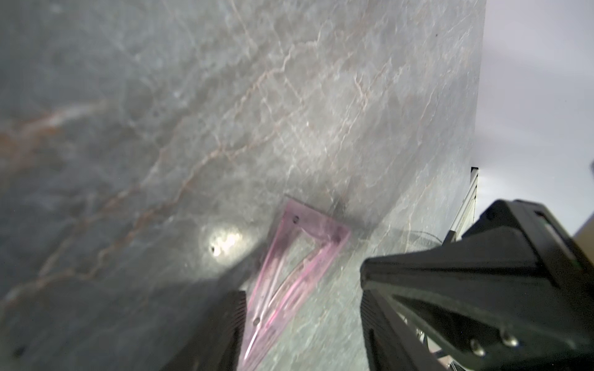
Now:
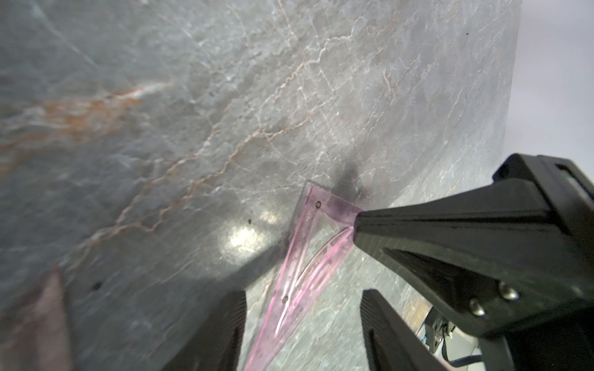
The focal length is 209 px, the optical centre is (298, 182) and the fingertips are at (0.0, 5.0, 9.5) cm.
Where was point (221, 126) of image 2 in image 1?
[170, 149]
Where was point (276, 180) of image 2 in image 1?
[242, 200]
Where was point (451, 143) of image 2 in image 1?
[425, 143]
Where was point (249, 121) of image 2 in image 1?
[206, 140]
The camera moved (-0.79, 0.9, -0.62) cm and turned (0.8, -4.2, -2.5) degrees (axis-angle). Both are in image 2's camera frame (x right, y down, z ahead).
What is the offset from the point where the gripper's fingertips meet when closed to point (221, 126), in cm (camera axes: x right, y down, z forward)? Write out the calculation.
Match in image 1: (170, 149)
Lens distortion: small
Without the rotation = (170, 149) rotated by (-0.8, 4.2, 2.5) degrees = (192, 148)
Parallax in x = 192 - 221 = -29 px
Pixels from centre = 192 - 298 = -106 px
Depth = (focal length * move right - pixels from centre * move ahead) / parallax = (209 * (-0.79) - (-106) * (-0.62)) / (-29) = (-165.11 - 65.72) / (-29) = -230.83 / (-29) = 8.0 cm
Right of the camera: about -3.0 cm
Down from the camera: about -2.0 cm
Offset = (right, down, depth) - fingertips = (-3.0, -2.0, 8.0) - (0.0, 5.0, 9.5) = (-3.0, -7.0, -1.5) cm
Between the fingers? no
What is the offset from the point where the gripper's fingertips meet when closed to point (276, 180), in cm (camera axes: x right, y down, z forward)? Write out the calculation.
Match in image 1: (242, 200)
Lens distortion: small, but non-square pixels can throw off triangulation
Depth: about 9.9 cm
Right of the camera = (x - centre x) * depth / focal length = (276 - 298) * 9.9 / 209 = -1.0 cm
Down from the camera = (y - centre y) * depth / focal length = (180 - 182) * 9.9 / 209 = -0.1 cm
Offset = (right, down, depth) - fingertips = (-1.0, -0.1, 9.9) - (0.0, 5.0, 9.5) = (-1.0, -5.1, 0.4) cm
Between the fingers? no
